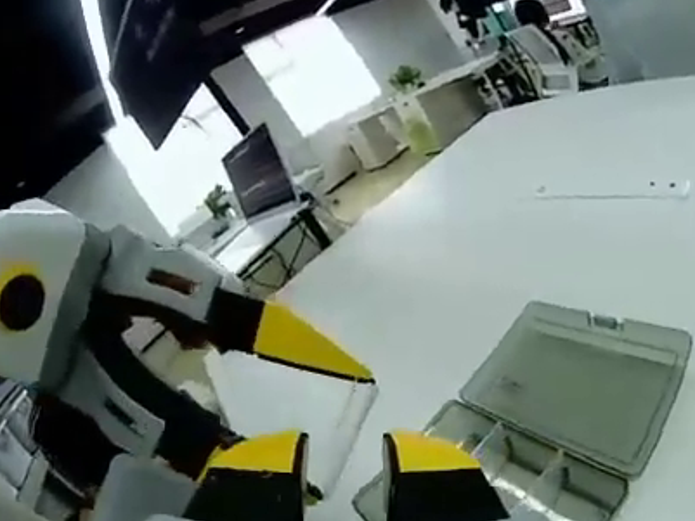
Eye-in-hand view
closest between the spot at [517, 146] and the thin strip at [607, 189] = the thin strip at [607, 189]
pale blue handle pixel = not in the image
